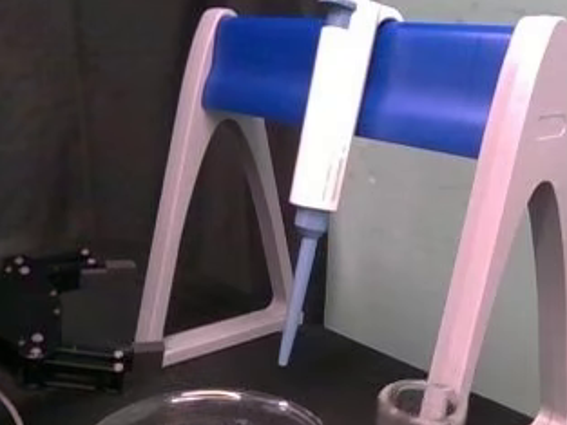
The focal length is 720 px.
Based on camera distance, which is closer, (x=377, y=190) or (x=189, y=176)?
(x=189, y=176)

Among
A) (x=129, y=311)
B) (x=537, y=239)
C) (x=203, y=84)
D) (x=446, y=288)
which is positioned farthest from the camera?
(x=446, y=288)

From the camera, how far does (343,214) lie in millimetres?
1040

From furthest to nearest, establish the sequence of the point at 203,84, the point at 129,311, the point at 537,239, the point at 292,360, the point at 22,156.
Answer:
the point at 22,156 > the point at 129,311 > the point at 292,360 > the point at 203,84 > the point at 537,239

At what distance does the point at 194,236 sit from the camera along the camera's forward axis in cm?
98.2

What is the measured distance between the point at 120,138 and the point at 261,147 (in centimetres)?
34.7

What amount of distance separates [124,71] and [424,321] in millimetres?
501

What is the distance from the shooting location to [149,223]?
37.55 inches

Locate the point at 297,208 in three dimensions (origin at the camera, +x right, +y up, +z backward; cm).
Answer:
(0.9, 0.2, -42.6)

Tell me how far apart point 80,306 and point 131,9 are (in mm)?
359

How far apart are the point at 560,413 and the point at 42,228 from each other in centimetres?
64.8

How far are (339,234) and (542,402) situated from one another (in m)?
0.601

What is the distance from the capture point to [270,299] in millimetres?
734

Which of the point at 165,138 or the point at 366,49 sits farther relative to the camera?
the point at 165,138

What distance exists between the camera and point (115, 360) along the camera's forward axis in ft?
1.293

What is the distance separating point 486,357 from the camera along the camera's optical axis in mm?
891

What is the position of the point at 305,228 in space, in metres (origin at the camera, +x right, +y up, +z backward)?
(0.013, -0.010, -0.424)

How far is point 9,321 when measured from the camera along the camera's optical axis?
391 millimetres

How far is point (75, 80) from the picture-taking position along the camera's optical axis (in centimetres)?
84.8

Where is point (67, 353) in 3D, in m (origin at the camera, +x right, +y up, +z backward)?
(-0.116, -0.077, -0.389)

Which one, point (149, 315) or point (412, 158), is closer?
point (149, 315)

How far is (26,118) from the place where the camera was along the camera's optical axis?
32.82 inches

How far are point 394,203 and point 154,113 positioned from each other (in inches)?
13.02
